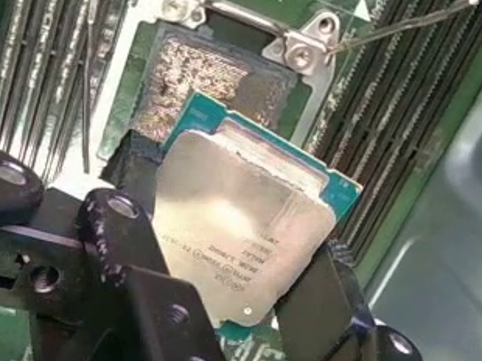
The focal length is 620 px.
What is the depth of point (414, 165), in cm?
23.4
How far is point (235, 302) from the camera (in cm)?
15.4
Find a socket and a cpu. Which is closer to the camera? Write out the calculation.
Socket: pixel (193, 55), depth: about 21.4 cm
Cpu: pixel (244, 231), depth: about 14.4 cm
Compare the depths: 14.4 < 21.4
Closer to the camera: cpu
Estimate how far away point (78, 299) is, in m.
0.11
